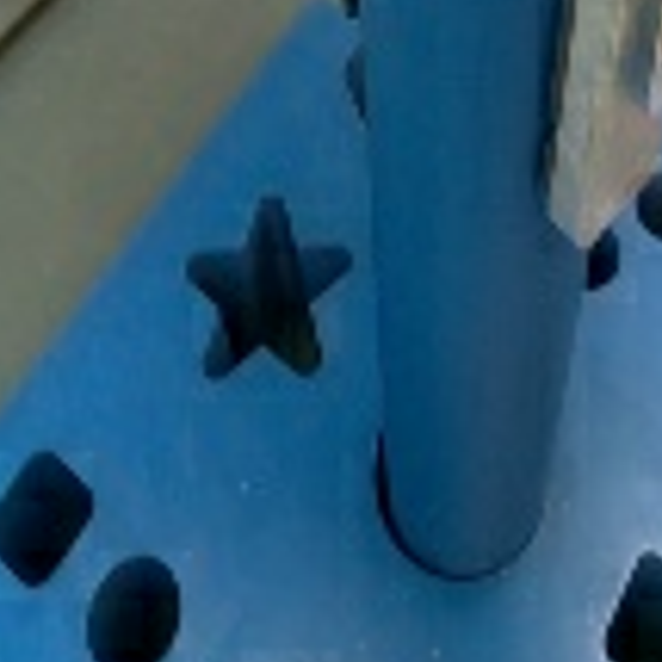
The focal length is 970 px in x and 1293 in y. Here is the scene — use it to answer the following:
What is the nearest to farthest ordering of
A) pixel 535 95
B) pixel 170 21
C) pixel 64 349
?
pixel 535 95 → pixel 64 349 → pixel 170 21

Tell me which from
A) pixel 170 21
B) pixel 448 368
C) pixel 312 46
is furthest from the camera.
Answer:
pixel 170 21

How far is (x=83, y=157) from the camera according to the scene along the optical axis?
1.171ft

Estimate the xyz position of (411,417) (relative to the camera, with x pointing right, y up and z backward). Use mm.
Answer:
(17, -14, -205)

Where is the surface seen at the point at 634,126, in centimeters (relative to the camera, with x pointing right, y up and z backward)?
(4.1, 2.1, -12.8)

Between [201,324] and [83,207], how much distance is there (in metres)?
0.102

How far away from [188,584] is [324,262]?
77mm

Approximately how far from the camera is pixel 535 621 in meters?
0.224

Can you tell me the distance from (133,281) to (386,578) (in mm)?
96

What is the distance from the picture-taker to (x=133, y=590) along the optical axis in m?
0.252

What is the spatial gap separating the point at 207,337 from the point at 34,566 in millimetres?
66

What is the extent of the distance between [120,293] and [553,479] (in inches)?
4.85

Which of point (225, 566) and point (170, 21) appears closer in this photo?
point (225, 566)

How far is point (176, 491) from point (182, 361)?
0.028 m

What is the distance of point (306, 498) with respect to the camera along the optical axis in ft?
0.798

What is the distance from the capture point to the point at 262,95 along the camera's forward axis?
294 millimetres

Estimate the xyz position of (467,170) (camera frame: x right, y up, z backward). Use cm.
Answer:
(2.1, 1.8, -14.7)

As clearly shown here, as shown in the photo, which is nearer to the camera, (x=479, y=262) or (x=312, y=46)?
(x=479, y=262)

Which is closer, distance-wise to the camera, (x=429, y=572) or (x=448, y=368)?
(x=448, y=368)

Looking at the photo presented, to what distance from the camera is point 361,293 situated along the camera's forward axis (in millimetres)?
263

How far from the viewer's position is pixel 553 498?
0.770 feet

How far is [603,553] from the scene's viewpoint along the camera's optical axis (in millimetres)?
228

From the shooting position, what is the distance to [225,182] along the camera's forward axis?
0.930ft
